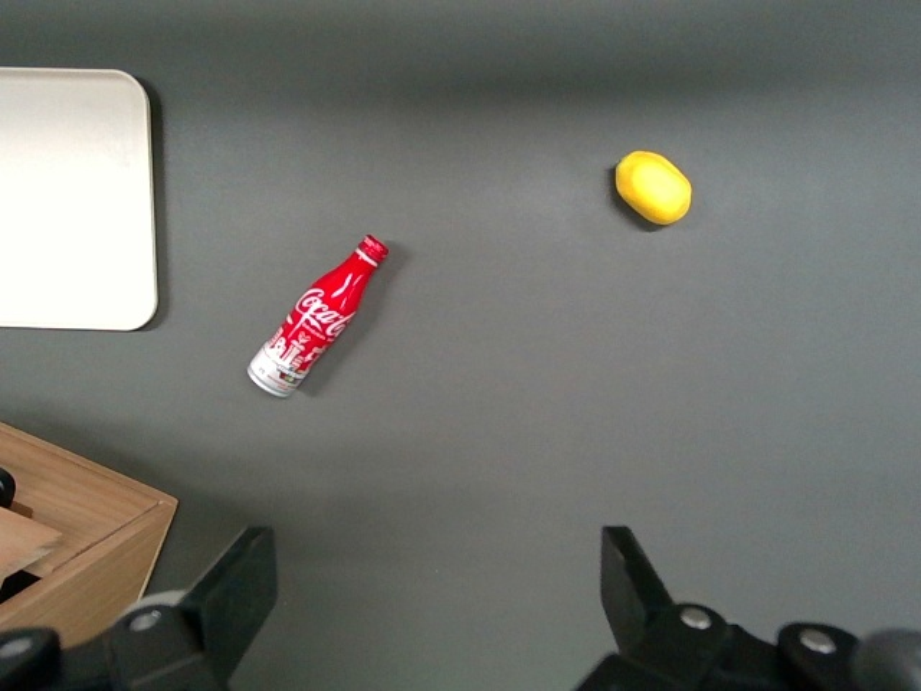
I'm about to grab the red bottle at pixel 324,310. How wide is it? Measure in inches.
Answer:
2.0 inches.
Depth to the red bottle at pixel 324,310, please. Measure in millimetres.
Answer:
545 millimetres.
